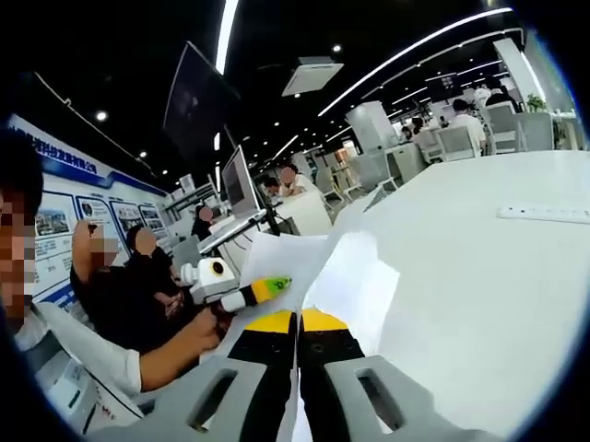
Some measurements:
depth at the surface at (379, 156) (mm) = 2122
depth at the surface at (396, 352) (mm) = 149
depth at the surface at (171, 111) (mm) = 689
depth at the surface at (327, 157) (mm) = 5280
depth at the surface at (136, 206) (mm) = 2592
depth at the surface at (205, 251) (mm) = 558
